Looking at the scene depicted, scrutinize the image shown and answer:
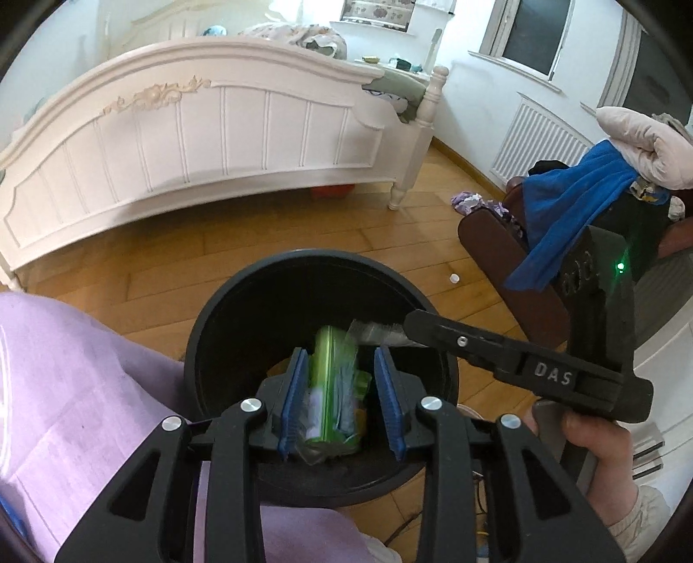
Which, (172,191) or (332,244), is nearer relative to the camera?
(172,191)

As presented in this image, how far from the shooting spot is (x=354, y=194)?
4.082ft

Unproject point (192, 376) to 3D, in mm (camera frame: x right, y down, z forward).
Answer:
(-137, 81, 210)

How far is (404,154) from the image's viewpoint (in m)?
0.990

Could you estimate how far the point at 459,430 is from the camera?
6.3 centimetres

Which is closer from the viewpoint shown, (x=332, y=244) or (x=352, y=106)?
(x=352, y=106)

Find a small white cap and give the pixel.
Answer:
(453, 279)

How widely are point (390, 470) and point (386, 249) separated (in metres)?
0.917

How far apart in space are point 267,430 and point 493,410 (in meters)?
0.864

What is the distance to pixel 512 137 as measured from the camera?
1.286m

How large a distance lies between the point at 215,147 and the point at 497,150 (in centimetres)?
175.5

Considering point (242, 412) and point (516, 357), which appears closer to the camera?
point (242, 412)

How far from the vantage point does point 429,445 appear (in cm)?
6.4

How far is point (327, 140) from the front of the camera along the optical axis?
2.710 feet

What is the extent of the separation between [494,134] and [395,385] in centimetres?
203.7

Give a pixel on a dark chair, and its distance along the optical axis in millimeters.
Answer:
(511, 260), 908 millimeters

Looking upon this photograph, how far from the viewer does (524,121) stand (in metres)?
1.144

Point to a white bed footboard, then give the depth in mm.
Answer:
[194, 130], 599 mm

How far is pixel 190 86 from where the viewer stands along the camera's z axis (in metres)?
0.481

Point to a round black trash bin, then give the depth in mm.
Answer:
[207, 329], 250 mm

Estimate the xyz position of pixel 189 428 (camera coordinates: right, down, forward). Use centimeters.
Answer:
(-4.8, 4.4, 6.6)
